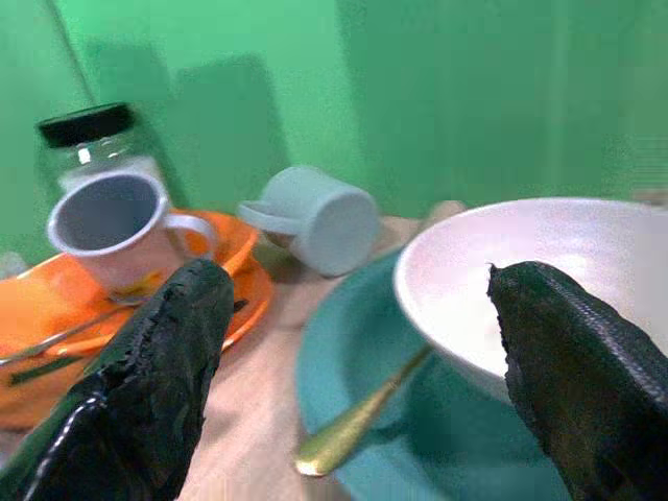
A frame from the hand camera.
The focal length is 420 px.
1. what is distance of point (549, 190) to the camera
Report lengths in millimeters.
Approximately 336 millimetres
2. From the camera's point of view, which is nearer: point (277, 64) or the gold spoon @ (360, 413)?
The gold spoon @ (360, 413)
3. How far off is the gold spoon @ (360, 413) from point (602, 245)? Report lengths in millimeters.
Approximately 158 millimetres
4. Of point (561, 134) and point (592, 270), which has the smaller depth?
Point (592, 270)
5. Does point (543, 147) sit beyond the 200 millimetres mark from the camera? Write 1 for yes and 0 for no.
1
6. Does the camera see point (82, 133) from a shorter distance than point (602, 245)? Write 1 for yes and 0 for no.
0
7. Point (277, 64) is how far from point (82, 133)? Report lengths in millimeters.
Approximately 211 millimetres
